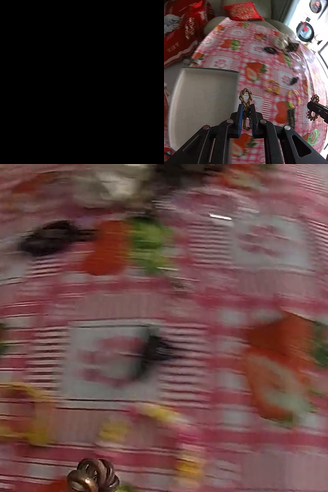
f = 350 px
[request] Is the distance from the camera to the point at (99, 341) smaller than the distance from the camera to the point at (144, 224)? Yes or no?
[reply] Yes
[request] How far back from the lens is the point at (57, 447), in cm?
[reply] 21.9
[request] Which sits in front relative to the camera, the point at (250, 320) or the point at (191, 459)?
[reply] point at (191, 459)
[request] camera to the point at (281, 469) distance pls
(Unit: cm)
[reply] 19.9
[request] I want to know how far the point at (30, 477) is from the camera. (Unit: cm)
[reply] 20.9
